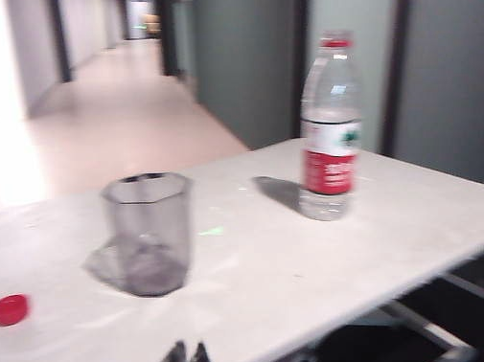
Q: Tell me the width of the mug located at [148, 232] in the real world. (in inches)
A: 2.8 inches
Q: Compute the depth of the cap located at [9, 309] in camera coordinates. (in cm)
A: 39.8 centimetres
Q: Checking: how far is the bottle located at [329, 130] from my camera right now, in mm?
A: 511 millimetres
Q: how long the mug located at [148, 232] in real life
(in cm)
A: 12.1 centimetres
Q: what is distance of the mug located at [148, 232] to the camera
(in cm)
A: 39.4 centimetres
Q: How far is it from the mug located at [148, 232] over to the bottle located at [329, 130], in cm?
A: 24.8 centimetres
